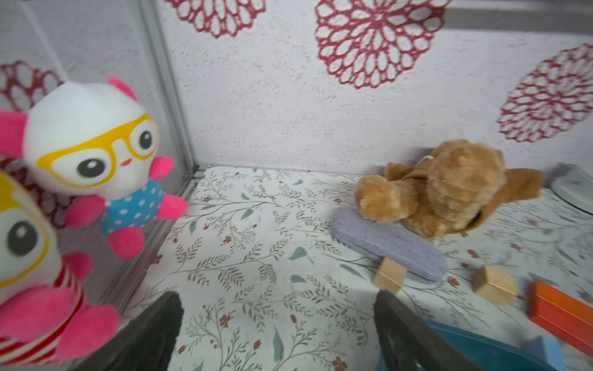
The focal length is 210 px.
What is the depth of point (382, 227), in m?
0.30
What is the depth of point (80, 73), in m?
0.26
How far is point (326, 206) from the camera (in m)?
0.39
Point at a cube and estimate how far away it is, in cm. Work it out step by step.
Location: (495, 286)
Endpoints: (488, 300), (502, 271)
Span in the image = √((502 − 488)² + (300 − 271)²) = 32 px
Real span ≈ 3.8 cm
Distance = focal length × real span / span in the image = 210 × 3.8 / 32 = 24.9 cm
